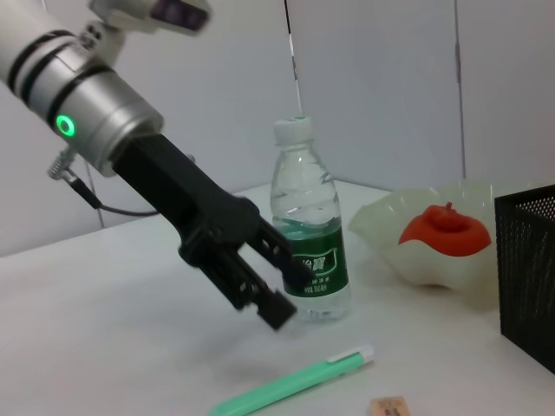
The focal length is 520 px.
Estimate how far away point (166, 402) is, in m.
0.38
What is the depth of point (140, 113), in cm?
35.3
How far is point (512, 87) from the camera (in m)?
0.58
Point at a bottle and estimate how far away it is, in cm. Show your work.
Location: (309, 234)
Endpoints: (293, 119), (320, 321)
Size in pixels = √((320 - 293)² + (321 - 119)²) = 204 px
Actual size ≈ 17.5 cm
Depth = focal length · actual size / size in pixels = 520 · 17.5 / 204 = 44.6 cm
